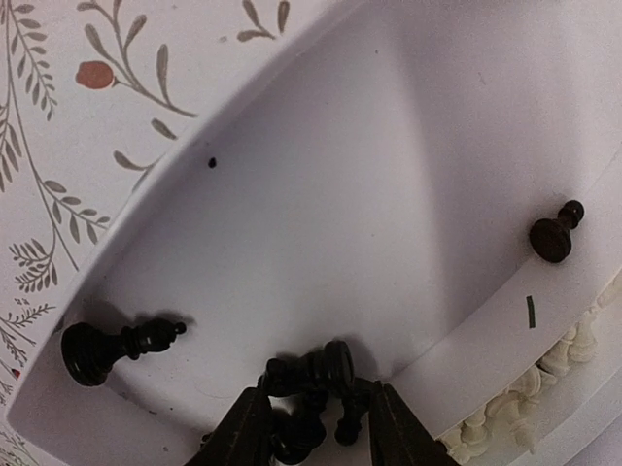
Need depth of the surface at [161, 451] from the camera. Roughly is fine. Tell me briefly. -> The surface at [161, 451] has a depth from the camera of 4 in.
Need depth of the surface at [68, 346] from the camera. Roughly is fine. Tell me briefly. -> The surface at [68, 346] has a depth from the camera of 3 in.
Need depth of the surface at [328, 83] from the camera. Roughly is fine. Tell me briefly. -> The surface at [328, 83] has a depth from the camera of 3 in.
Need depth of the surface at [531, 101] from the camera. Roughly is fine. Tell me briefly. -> The surface at [531, 101] has a depth from the camera of 3 in.
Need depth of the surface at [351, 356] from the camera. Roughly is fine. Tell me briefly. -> The surface at [351, 356] has a depth from the camera of 4 in.
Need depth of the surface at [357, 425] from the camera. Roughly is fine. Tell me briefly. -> The surface at [357, 425] has a depth from the camera of 4 in.
